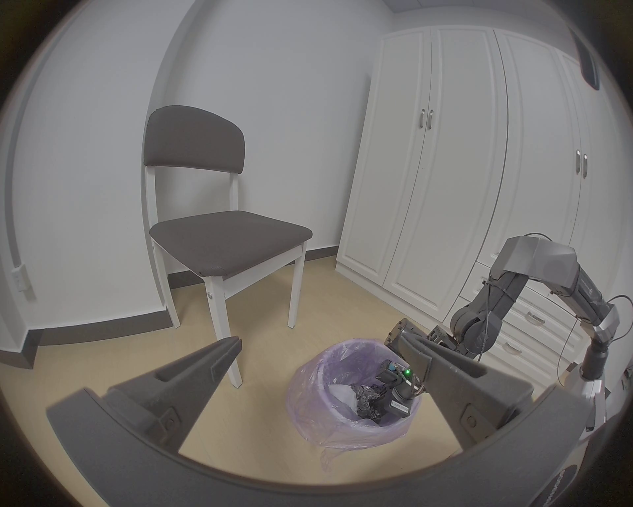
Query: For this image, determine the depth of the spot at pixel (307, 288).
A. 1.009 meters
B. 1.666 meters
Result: A
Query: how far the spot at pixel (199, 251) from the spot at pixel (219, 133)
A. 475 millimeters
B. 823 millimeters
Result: A
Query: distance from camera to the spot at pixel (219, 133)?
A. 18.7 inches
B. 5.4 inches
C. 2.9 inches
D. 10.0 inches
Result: A
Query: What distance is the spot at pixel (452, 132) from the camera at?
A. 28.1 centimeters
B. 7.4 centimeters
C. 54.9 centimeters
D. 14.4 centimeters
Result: C
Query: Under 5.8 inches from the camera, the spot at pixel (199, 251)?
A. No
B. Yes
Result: A
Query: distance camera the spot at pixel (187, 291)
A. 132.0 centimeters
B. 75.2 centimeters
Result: B
